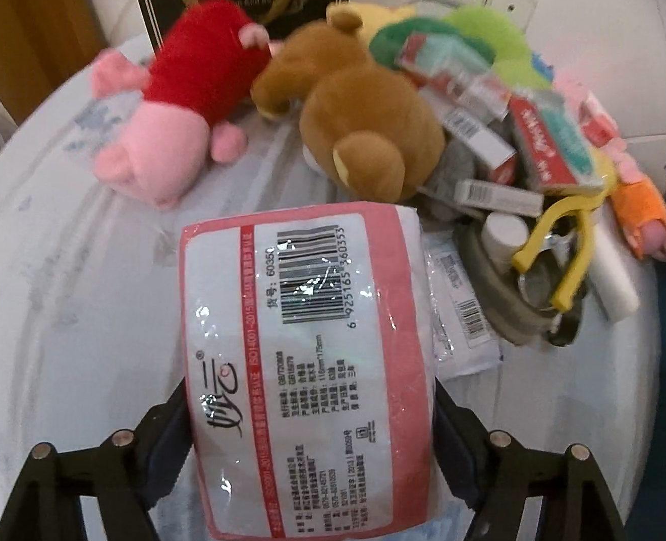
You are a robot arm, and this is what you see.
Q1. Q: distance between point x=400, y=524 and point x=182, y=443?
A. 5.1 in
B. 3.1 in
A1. B

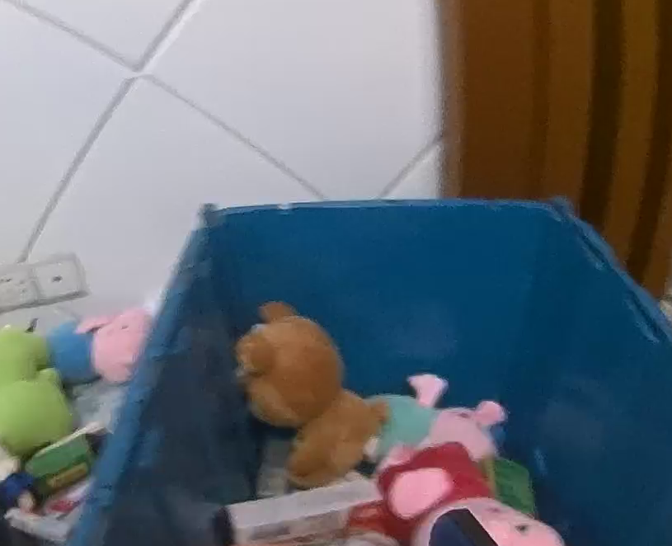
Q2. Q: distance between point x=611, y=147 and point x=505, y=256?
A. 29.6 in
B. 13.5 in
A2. B

